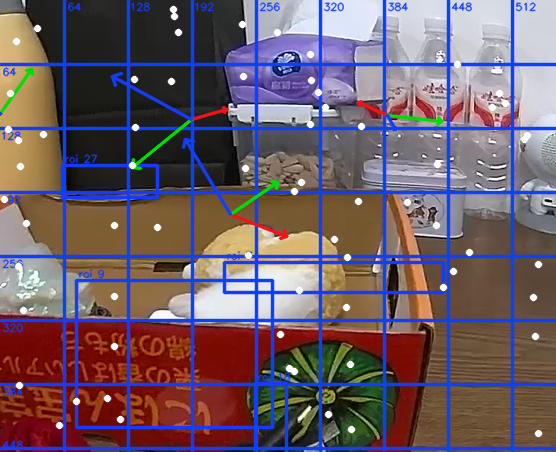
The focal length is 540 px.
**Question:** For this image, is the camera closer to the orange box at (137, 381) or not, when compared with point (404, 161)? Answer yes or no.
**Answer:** yes

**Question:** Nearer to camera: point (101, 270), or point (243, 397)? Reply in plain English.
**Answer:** Comparing point (101, 270) with point (243, 397), the nearer to the camera is point (243, 397).

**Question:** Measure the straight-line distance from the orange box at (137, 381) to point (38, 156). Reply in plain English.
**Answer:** The real-world distance between the orange box at (137, 381) and point (38, 156) is approximately 38.3 centimeters.

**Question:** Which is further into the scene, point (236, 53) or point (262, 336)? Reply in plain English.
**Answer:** Between point (236, 53) and point (262, 336), the greater distance from the camera belongs to point (236, 53).

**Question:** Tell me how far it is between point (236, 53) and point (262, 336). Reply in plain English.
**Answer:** The Euclidean distance from point (236, 53) to point (262, 336) measures 40.3 centimeters.

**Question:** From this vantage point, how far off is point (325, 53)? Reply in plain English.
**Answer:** The camera depth at point (325, 53) is 48.3 centimeters.

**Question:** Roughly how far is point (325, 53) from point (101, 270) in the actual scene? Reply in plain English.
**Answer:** The straight-line distance between point (325, 53) and point (101, 270) is 28.1 centimeters.

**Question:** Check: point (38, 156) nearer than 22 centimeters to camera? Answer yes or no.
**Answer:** no

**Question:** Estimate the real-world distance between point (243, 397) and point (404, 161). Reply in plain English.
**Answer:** Point (404, 161) lies at a distance from point (243, 397) of about 42.6 centimeters.

